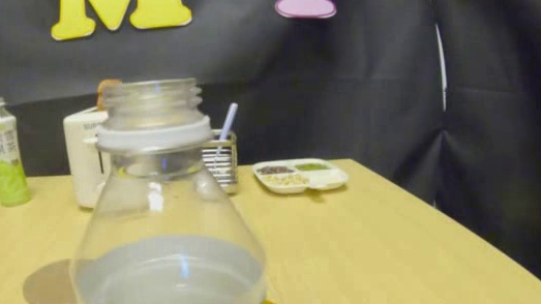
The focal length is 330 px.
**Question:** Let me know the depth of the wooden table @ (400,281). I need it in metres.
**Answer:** 0.290 m

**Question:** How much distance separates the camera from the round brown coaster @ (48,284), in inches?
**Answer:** 9.6 in

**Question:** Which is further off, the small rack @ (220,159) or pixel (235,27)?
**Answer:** pixel (235,27)

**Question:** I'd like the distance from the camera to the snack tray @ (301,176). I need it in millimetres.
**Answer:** 570 mm

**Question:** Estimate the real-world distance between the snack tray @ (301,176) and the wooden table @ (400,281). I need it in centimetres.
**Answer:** 30.7 cm

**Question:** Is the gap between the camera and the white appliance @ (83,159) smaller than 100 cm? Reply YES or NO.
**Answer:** YES

